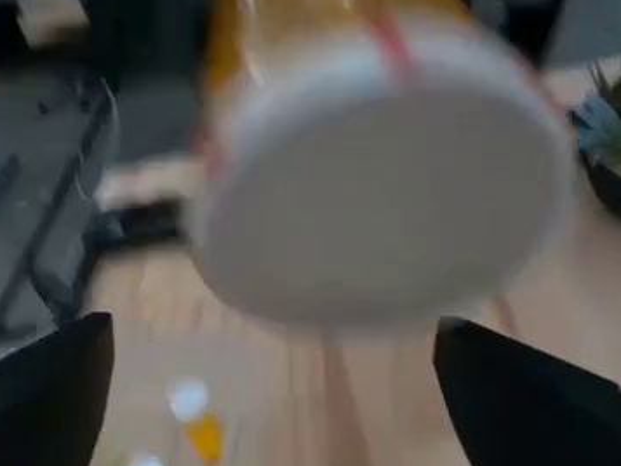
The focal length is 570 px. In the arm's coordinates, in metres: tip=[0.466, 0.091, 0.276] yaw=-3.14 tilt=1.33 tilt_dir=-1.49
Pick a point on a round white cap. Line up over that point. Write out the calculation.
Round white cap: pixel (376, 207)
Spot straight below the gripper: below the picture
Error right in the picture ≈ 0.019 m
Error up in the picture ≈ -0.023 m (as if seen from straight overhead; perspective puts the point's pixel above the landing spot)
Picture right, in the arm's axes = (cos(yaw), sin(yaw)) = (cos(-3.14), sin(-3.14)) = (-1.000, -0.002)
Picture up, in the arm's axes = (-sin(yaw), cos(yaw)) = (0.002, -1.000)
Move = error right × picture right + error up × picture up = 0.019 × (-1.000, -0.002) + (-0.023) × (0.002, -1.000) = (-0.019, 0.023) m
Target = tip + move = (0.466, 0.091) + (-0.019, 0.023) = (0.447, 0.114) m
Distance to move = √((-0.019)² + 0.023²) = 0.030 m
Already lined up (within 0.02 m)? 0.030 ≥ 0.02, so no
